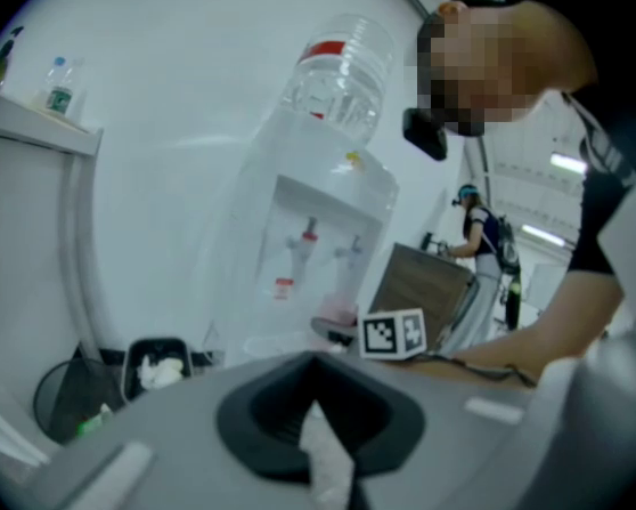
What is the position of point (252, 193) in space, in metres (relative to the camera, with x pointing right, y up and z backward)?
(-0.084, 0.081, -0.209)

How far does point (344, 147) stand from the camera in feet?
0.832

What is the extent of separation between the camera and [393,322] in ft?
0.705

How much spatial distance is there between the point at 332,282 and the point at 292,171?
23.7 cm

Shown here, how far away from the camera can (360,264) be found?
0.385 m

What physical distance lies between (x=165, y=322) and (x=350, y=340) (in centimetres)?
59.8

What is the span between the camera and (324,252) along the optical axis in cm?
33.7

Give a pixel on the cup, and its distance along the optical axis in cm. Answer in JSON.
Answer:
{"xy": [341, 312], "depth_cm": 37.5}

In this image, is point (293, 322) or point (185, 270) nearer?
point (293, 322)

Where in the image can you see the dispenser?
(315, 232)

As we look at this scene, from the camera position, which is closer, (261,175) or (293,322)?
(261,175)

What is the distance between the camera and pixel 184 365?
0.411 m

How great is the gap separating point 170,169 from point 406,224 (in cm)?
122.7

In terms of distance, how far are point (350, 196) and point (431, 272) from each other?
2.727 feet

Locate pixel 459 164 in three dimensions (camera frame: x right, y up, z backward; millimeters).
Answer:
(1540, 1004, -1471)

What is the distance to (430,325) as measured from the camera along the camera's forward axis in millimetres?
807

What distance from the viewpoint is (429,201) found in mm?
1201

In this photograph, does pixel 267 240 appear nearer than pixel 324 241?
Yes

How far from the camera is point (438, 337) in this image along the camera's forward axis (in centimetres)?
76.2
